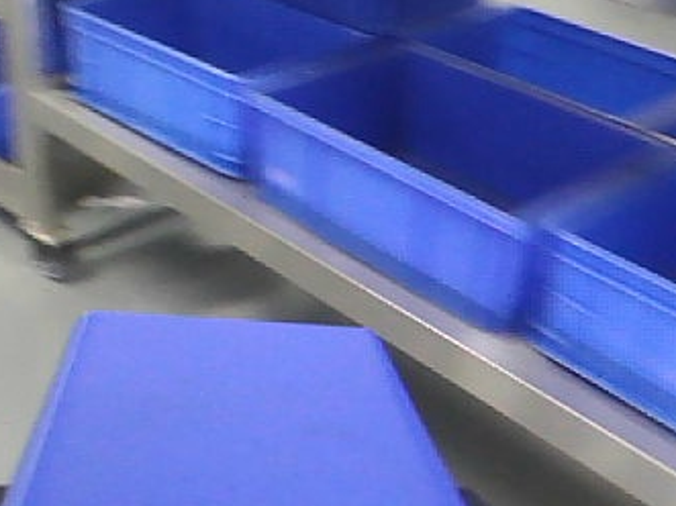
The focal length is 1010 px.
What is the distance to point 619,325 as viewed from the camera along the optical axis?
3.431 ft

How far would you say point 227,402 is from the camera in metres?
0.124

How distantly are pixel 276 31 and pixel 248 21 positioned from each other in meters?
0.069

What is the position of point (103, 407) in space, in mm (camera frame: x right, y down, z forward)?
(-28, 18, 118)

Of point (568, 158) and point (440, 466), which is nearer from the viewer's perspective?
point (440, 466)

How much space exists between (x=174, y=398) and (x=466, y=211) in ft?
3.375

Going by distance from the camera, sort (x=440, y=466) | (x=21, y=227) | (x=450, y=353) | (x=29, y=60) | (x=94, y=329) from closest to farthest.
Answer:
(x=440, y=466)
(x=94, y=329)
(x=450, y=353)
(x=29, y=60)
(x=21, y=227)

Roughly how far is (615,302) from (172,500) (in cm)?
98.4

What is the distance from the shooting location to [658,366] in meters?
1.031

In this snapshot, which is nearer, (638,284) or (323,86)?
(638,284)

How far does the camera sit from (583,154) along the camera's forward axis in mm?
1387

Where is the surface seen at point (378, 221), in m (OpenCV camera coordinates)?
(0.049, -0.039, 1.258)

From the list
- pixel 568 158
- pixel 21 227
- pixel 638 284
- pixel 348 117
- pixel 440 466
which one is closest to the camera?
pixel 440 466

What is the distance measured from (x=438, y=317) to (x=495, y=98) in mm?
426

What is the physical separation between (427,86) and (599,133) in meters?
0.298

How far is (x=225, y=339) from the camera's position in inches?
5.73

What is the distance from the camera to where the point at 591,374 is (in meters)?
1.092

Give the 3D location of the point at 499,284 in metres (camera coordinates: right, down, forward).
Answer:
(0.175, 0.035, 1.135)

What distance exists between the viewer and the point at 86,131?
5.516 feet

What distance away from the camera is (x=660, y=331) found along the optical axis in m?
1.016

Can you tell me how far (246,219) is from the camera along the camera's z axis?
141.0 centimetres

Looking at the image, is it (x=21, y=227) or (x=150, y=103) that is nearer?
(x=150, y=103)

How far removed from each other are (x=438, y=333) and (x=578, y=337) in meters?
0.158
